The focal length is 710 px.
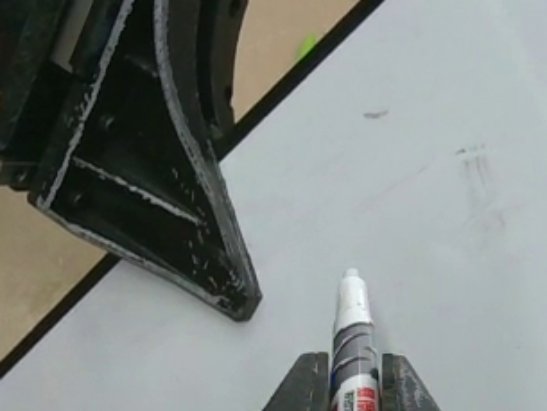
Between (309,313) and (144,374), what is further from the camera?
(144,374)

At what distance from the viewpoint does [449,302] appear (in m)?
0.21

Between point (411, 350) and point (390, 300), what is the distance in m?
0.02

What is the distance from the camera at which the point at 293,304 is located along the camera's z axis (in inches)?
9.35

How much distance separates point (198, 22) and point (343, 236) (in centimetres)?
9.2

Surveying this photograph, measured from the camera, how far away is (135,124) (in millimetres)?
250

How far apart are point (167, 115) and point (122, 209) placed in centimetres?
3.7

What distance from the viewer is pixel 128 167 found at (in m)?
0.25

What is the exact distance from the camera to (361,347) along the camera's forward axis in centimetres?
14.6

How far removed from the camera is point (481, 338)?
204mm

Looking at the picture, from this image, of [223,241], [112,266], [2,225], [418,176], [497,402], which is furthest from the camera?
[2,225]

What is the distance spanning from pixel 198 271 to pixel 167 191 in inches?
1.16

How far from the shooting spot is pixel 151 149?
25.0cm

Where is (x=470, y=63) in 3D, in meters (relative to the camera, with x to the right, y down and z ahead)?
(0.060, -0.043, 0.215)

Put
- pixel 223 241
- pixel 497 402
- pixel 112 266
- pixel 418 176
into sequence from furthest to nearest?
pixel 112 266
pixel 223 241
pixel 418 176
pixel 497 402

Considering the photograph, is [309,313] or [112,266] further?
[112,266]

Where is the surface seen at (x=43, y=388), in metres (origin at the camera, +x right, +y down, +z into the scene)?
(-0.092, 0.074, 0.291)

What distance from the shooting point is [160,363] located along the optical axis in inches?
10.31

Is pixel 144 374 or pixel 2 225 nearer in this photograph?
pixel 144 374

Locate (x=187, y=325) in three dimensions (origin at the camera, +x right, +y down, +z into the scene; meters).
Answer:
(-0.031, 0.044, 0.257)

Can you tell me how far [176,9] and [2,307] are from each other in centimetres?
25.5

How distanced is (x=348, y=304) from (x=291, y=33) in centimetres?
42.1

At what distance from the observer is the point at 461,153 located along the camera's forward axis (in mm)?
215
